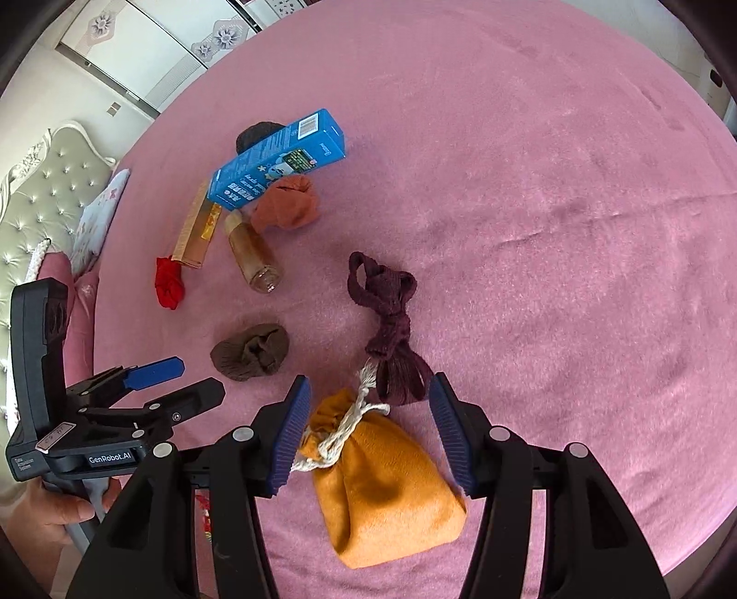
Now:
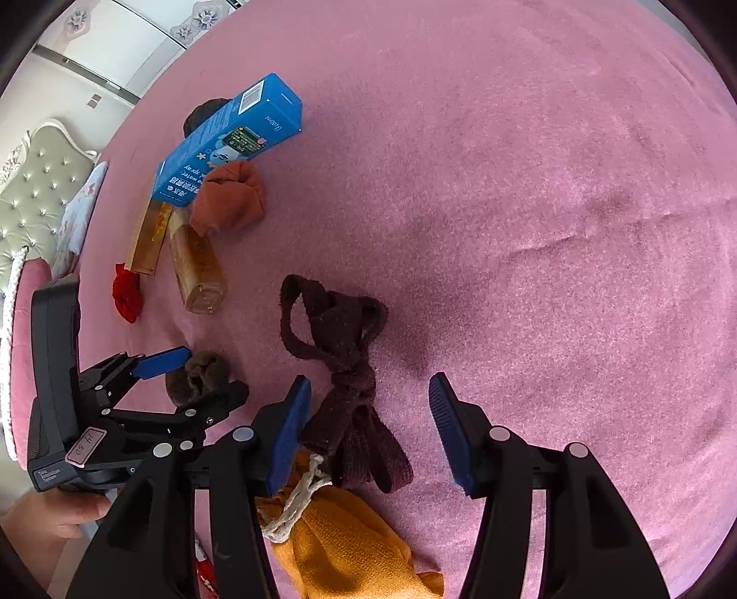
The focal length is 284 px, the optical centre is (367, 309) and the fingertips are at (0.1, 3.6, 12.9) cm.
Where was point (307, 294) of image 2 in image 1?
[366, 264]
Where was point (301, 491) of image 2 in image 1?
[353, 411]
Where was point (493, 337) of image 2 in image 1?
[489, 297]
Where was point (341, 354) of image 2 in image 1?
[389, 302]
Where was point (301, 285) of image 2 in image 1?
[363, 258]
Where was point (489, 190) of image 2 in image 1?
[484, 204]
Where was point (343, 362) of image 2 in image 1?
[391, 307]
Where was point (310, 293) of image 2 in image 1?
[368, 264]
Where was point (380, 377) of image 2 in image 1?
[413, 327]
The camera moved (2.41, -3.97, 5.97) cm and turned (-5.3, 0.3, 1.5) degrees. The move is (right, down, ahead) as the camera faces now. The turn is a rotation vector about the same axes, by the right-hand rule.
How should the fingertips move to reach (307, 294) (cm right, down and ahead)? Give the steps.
In image 1: (366, 264)
Lens distortion: small
Without the rotation = (366, 264) rotated by (5.3, -0.3, -1.5) degrees = (363, 237)
Shift in y = 237 − 294 = -57 px
Pixels from centre = 237 − 309 = -72 px
Depth = (focal length × move down − pixels from centre × move ahead) ÷ shift = (284 × (-3.97) − (-72) × 5.97) ÷ (-57) = (-1127.48 − (-429.84)) ÷ (-57) = -697.64 ÷ (-57) = 12.2 cm
Right of the camera = (x − centre x) × depth ÷ focal length = (307 − 367) × 12.2 ÷ 284 = -2.6 cm
Down from the camera = (y − centre y) × depth ÷ focal length = (294 − 309) × 12.2 ÷ 284 = -0.6 cm
Offset = (right, down, depth) − fingertips = (-2.6, -0.6, 12.2) − (0.1, 3.6, 12.9) = (-2.7, -4.2, -0.7) cm
Between the fingers? no
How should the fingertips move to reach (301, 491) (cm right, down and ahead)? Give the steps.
In image 1: (353, 411)
Lens distortion: too large to triangulate
Depth by eye ≈ 11.2 cm
Right of the camera ≈ -3.1 cm
Down from the camera ≈ 8.6 cm
Offset = (right, down, depth) − fingertips = (-3.1, 8.6, 11.2) − (0.1, 3.6, 12.9) = (-3.2, 5.0, -1.7) cm
Between the fingers? no
